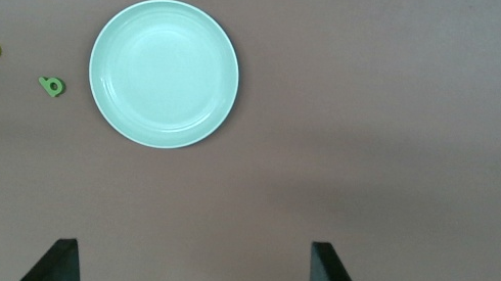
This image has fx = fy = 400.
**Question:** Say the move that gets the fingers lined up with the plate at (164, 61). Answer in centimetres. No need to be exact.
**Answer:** It needs 7 cm to the left and 8 cm up.

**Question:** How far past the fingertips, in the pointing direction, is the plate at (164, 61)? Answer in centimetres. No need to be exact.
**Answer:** Approx. 39 cm.

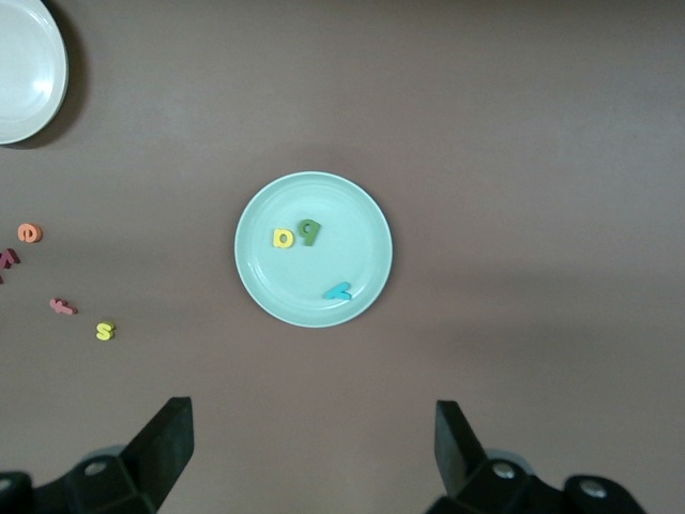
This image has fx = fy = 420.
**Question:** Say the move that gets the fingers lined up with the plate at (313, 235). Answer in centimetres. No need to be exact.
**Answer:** It needs 3 cm to the left and 5 cm up.

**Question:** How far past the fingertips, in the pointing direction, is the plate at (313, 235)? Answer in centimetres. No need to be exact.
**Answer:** Approx. 38 cm.

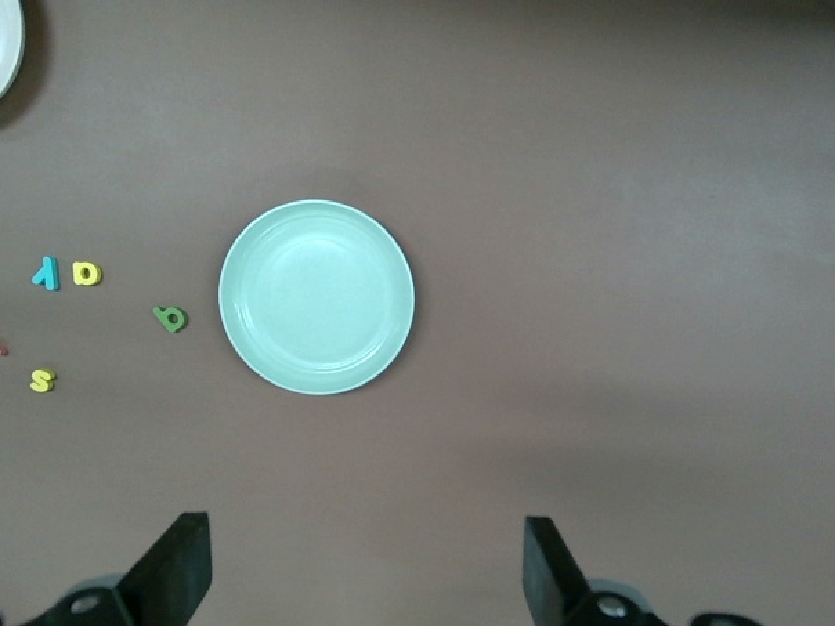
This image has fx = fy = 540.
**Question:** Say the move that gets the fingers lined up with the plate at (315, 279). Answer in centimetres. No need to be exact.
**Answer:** It needs 8 cm to the left and 7 cm up.

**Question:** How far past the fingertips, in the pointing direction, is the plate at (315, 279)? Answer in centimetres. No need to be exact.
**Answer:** Approx. 41 cm.

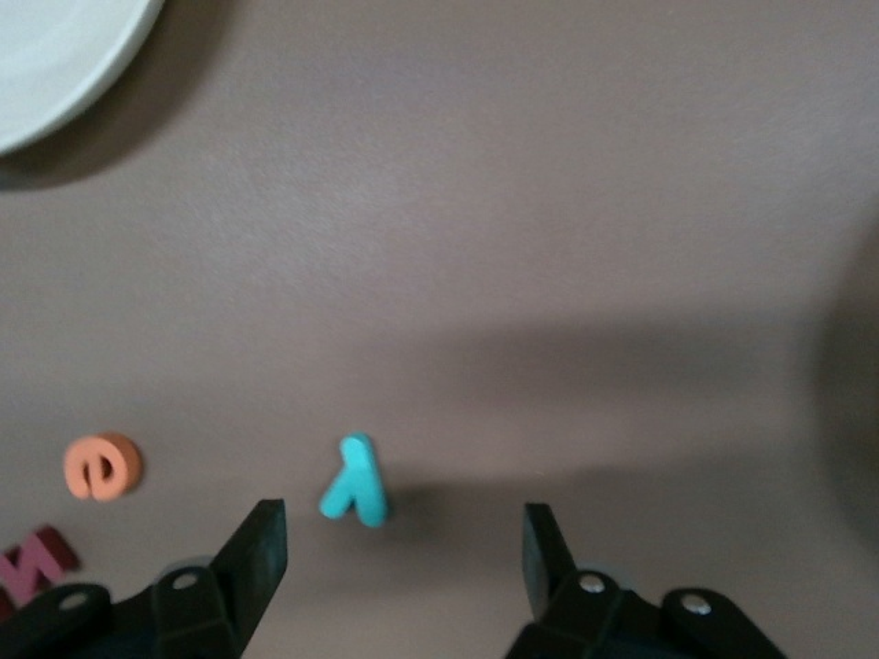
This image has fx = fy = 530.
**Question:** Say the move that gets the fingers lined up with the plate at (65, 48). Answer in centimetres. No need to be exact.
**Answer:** It needs 12 cm to the left and 16 cm up.

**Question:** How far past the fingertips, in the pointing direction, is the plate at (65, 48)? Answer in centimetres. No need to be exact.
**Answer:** Approx. 4 cm.

